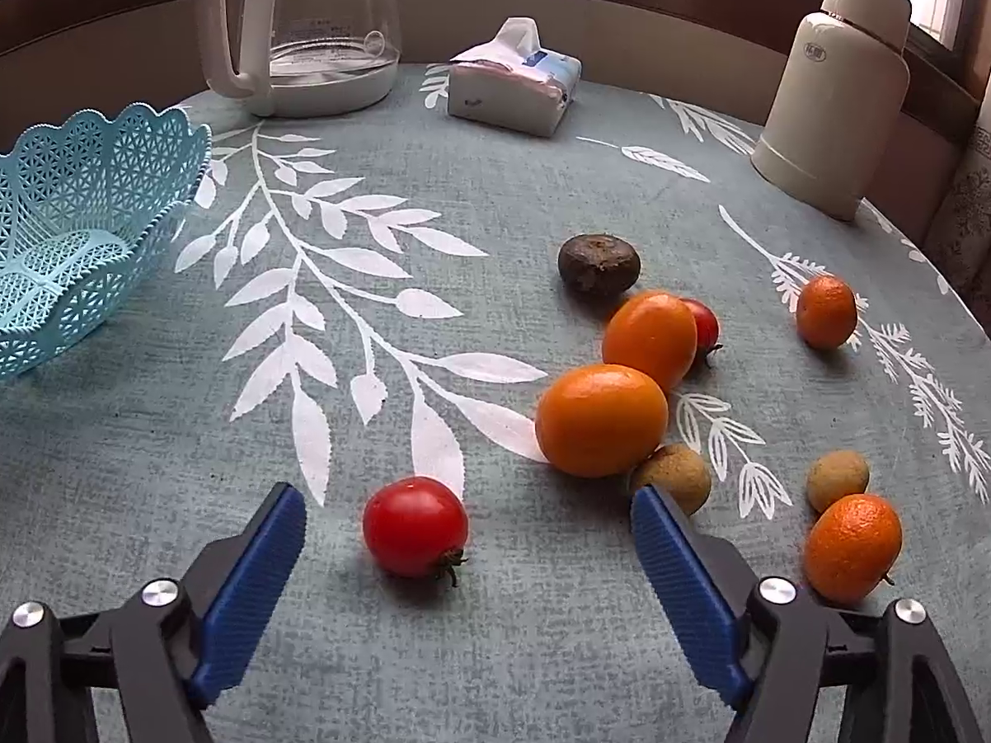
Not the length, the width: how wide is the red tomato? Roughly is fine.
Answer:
approx. 3cm
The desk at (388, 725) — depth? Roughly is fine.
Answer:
approx. 10cm
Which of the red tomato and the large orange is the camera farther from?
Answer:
the large orange
